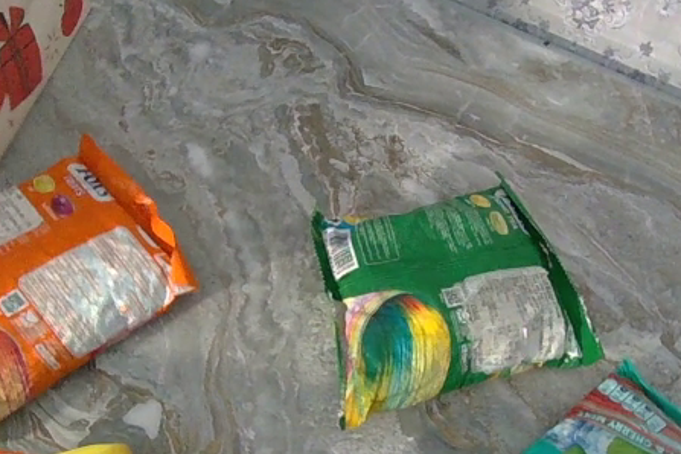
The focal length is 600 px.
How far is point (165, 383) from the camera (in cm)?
33.2
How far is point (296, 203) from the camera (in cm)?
40.4
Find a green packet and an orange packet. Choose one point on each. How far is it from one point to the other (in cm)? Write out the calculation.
Green packet: at (457, 296), depth ~ 33.1 cm
Orange packet: at (64, 259), depth ~ 32.9 cm
Gap across the image ~ 22.0 cm
Depth gap = 33.1 - 32.9 = 0.2 cm
Total distance = sqrt(gap across the image**2 + depth gap**2) = sqrt(22.0**2 + 0.2**2) = 22.0 cm
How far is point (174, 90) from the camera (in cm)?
44.5
